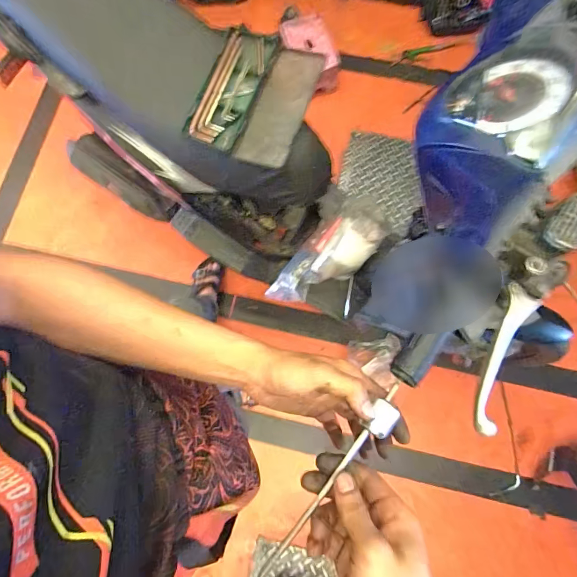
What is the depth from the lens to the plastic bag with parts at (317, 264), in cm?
98.7
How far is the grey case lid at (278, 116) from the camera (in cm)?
64.0
